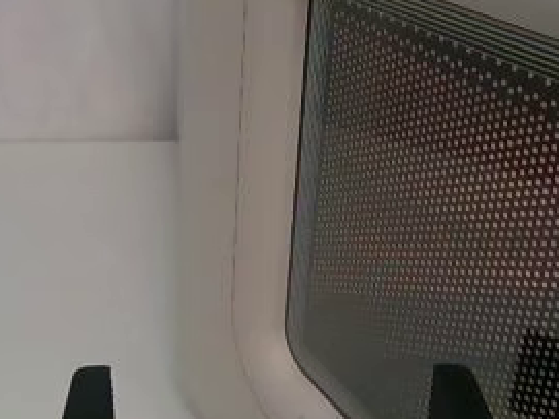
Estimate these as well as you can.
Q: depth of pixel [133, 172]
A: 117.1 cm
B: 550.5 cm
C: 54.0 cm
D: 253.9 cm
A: C
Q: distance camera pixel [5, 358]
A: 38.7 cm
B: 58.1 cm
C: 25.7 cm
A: A
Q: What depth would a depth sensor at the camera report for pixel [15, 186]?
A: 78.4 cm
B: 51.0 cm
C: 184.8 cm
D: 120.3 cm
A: B
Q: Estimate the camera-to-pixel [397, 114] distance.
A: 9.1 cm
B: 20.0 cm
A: B
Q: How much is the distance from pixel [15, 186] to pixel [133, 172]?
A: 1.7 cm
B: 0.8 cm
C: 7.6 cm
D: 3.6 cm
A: C
